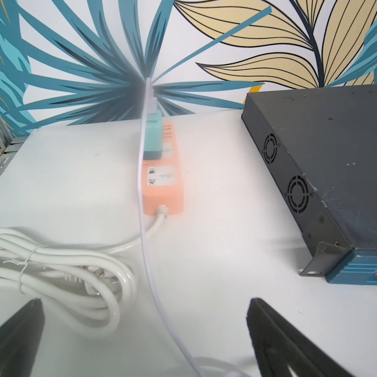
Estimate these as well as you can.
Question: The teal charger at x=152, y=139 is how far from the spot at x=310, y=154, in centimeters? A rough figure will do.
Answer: 17 centimeters

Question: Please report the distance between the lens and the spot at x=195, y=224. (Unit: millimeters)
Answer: 244 millimeters

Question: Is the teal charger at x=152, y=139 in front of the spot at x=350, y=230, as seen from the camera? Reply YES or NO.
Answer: NO

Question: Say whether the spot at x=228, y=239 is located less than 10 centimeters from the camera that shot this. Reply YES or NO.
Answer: NO

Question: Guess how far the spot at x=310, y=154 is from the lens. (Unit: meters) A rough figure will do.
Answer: 0.26 meters

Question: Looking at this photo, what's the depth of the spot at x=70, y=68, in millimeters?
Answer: 324 millimeters

